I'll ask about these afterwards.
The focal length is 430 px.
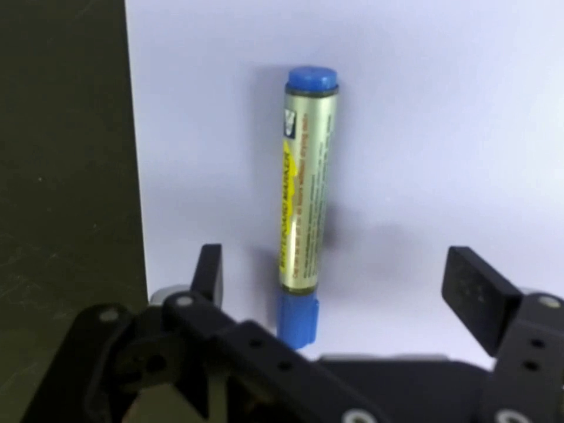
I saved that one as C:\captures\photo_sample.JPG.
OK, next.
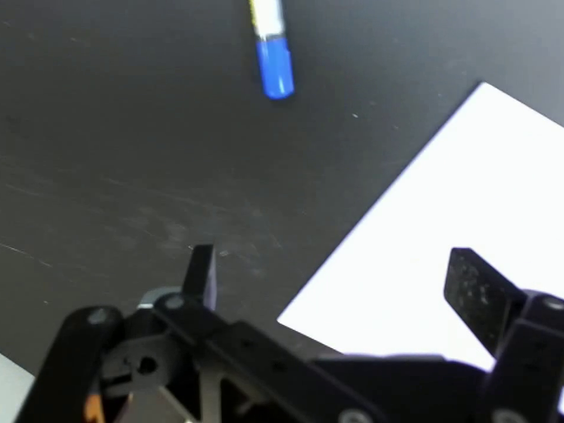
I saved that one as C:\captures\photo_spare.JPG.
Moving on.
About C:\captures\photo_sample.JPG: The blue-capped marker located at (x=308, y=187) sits 17.3 centimeters from the camera.
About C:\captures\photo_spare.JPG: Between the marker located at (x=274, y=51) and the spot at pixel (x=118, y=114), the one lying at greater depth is the spot at pixel (x=118, y=114).
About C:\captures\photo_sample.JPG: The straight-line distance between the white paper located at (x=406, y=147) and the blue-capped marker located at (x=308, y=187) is 4.5 centimeters.
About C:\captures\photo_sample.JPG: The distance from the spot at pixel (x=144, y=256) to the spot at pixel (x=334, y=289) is 9.5 centimeters.
